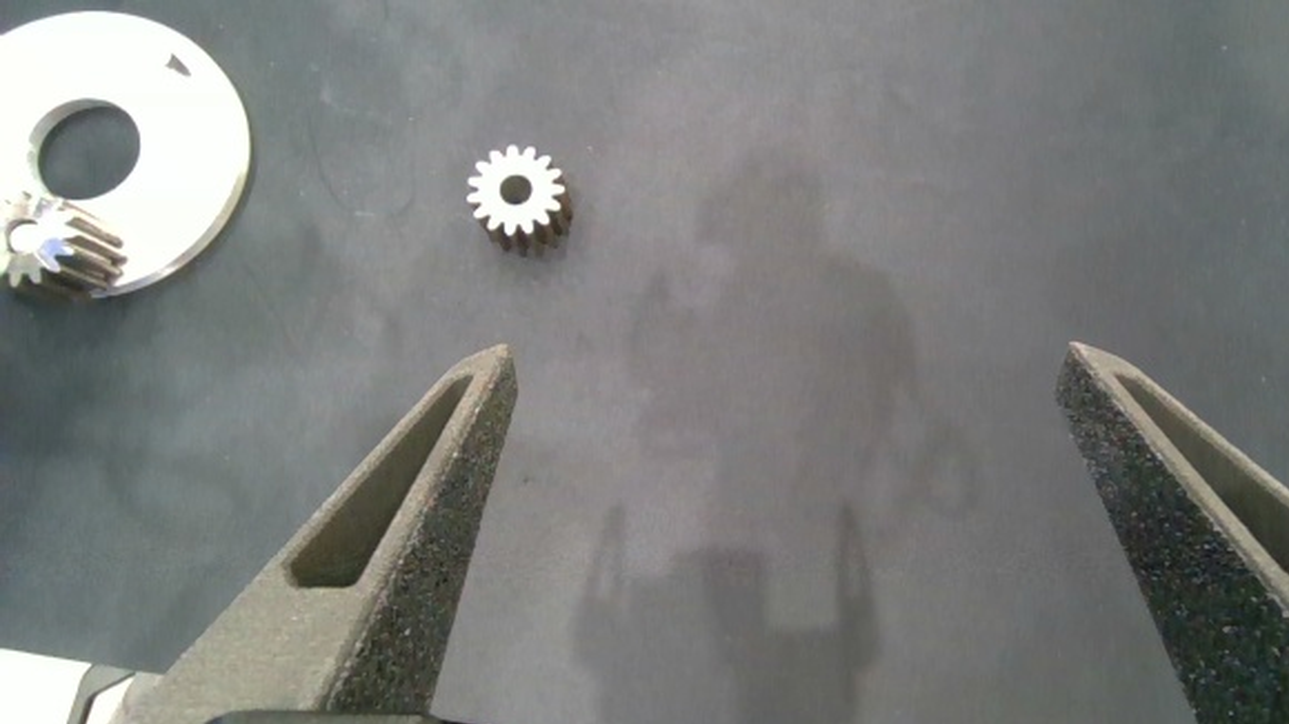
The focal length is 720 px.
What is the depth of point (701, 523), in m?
0.324
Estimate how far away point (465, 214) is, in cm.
34.2
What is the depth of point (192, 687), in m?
0.066
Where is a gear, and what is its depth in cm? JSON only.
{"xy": [521, 203], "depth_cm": 33.1}
